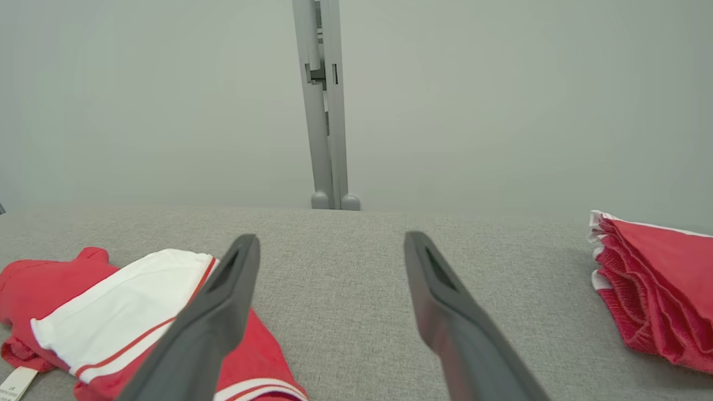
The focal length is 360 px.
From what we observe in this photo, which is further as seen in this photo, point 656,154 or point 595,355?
point 656,154

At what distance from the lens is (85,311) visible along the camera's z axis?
0.808 ft

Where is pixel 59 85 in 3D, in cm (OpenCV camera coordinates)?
(-67.2, -26.4, 75.5)

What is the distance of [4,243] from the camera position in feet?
1.382

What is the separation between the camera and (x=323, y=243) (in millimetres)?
392

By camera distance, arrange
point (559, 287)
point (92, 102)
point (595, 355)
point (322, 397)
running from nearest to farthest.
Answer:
point (322, 397)
point (595, 355)
point (559, 287)
point (92, 102)

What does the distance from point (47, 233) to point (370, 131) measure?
54.1 centimetres

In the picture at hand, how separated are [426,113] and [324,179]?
0.246 m

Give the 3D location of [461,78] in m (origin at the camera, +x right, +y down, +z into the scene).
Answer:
(0.173, -0.204, 0.632)

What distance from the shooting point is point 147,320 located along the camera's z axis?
23.2cm

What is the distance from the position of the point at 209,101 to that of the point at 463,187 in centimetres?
53.9

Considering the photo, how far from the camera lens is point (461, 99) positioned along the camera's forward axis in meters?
0.648

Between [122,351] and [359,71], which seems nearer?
[122,351]

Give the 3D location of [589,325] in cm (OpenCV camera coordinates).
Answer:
(17.4, 9.4, 28.3)

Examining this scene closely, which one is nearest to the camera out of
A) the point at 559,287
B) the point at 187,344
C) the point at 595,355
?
the point at 187,344

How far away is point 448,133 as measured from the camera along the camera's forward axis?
0.679 metres

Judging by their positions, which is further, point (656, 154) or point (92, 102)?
point (92, 102)

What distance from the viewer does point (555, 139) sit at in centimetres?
65.8

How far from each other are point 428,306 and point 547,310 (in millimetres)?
256

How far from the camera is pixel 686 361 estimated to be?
215 millimetres

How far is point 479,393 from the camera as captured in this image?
0.066m

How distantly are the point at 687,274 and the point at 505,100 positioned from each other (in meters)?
0.434

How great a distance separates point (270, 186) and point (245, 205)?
85 millimetres
